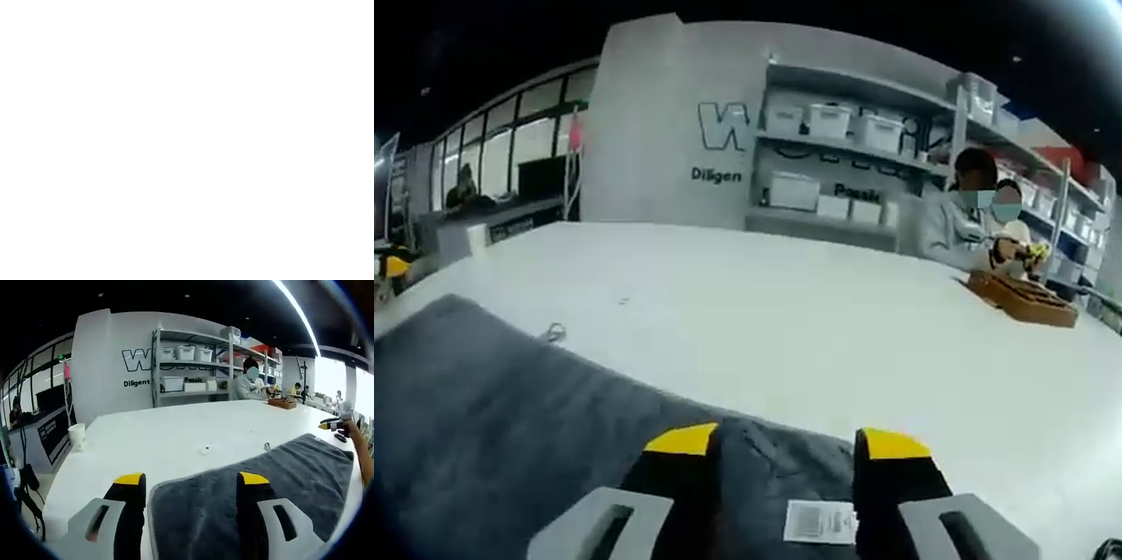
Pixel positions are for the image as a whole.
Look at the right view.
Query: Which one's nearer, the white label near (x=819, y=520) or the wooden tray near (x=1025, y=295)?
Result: The white label
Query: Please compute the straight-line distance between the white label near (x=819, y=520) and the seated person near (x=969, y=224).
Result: Approx. 132 cm
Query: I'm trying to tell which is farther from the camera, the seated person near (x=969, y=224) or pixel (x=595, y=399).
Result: The seated person near (x=969, y=224)
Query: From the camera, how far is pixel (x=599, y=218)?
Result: Approx. 259 cm
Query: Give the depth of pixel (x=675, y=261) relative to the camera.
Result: Approx. 61 cm
